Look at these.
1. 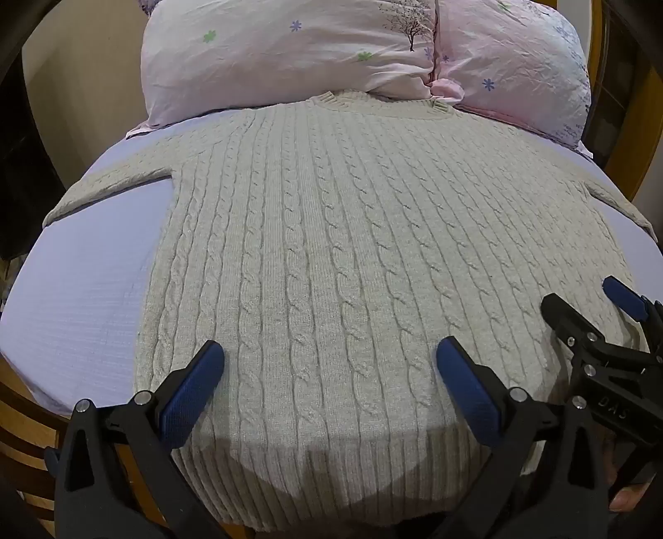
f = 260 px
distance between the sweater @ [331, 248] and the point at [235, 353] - 0.074 m.
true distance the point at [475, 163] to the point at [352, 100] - 0.210 m.
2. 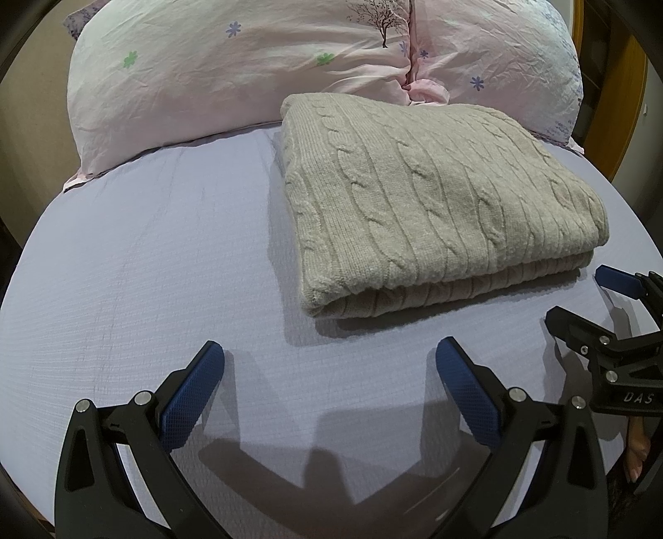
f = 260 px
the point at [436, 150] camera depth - 0.105 m.
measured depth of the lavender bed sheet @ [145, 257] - 0.137 m.
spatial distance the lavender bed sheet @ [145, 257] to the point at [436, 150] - 0.182 m.
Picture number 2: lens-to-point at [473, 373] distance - 0.073 m.
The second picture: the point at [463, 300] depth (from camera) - 0.122 m.
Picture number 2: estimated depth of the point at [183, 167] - 0.206 m.
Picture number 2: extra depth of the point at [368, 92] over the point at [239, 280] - 0.132 m.
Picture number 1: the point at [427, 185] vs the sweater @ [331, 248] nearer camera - The sweater @ [331, 248].
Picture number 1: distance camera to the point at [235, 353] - 0.102 m.
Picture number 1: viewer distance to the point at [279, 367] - 0.099 m.
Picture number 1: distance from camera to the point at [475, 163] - 0.212 m.
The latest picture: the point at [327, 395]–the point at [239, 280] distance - 0.073 m.
